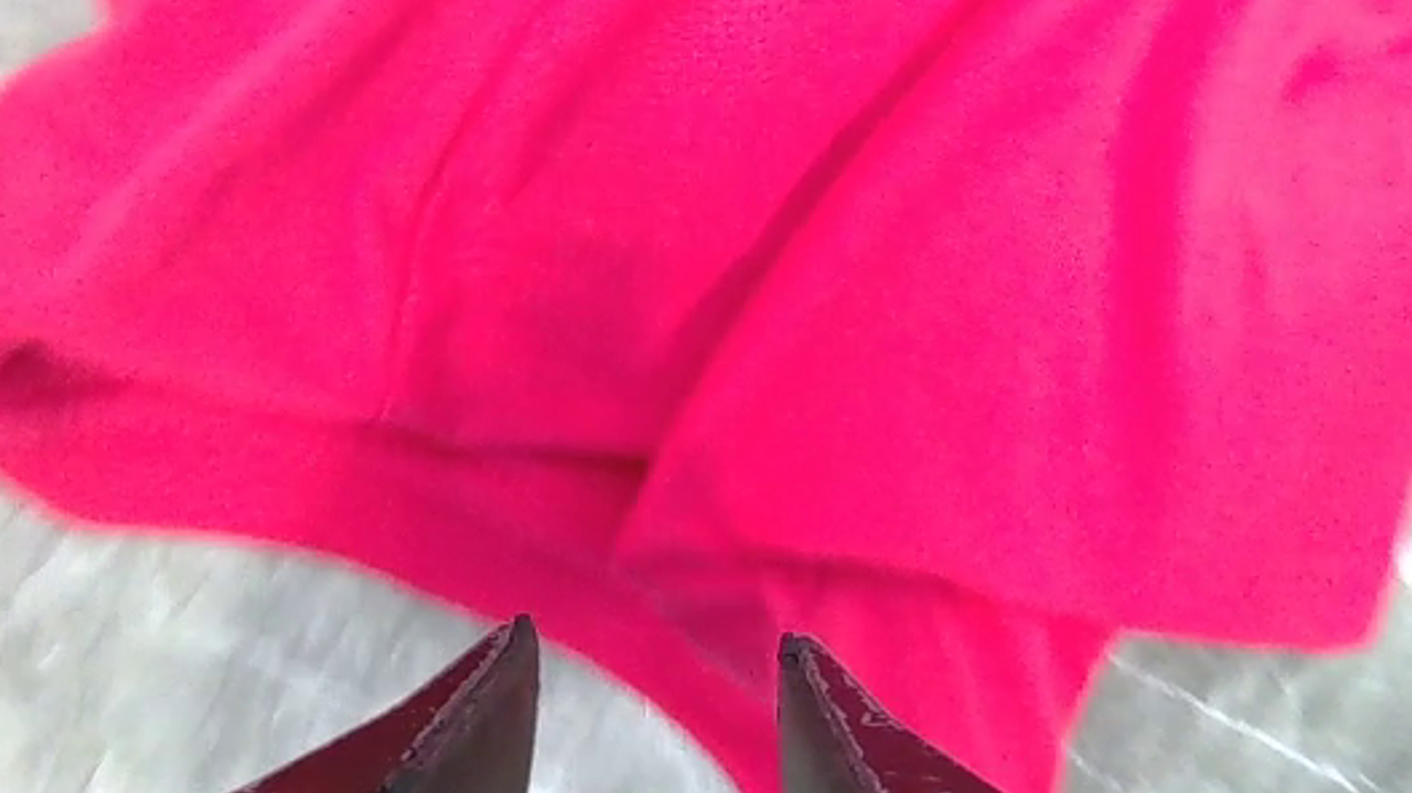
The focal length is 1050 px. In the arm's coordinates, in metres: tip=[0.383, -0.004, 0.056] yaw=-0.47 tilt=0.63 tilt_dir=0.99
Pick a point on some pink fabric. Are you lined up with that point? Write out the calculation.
Pink fabric: at (955, 282)
Where the gripper would land if lowered vertically: (649, 573)
Gap right in the picture ≈ 0.053 m
Gap up in the picture ≈ 0.050 m
Picture right, in the arm's axes = (cos(yaw), sin(yaw)) = (cos(-0.47), sin(-0.47)) = (0.892, -0.453)
Picture up, in the arm's axes = (-sin(yaw), cos(yaw)) = (0.453, 0.892)
Move = gap right · picture right + gap up · picture up = 0.053 · (0.892, -0.453) + 0.050 · (0.453, 0.892) = (0.070, 0.021) m
Goal = tip + move = (0.383, -0.004) + (0.070, 0.021) = (0.453, 0.017) m
Length of the move = √(0.070² + 0.021²) = 0.073 m
Lined up (within 0.02 m)? 0.073 ≥ 0.02, so no
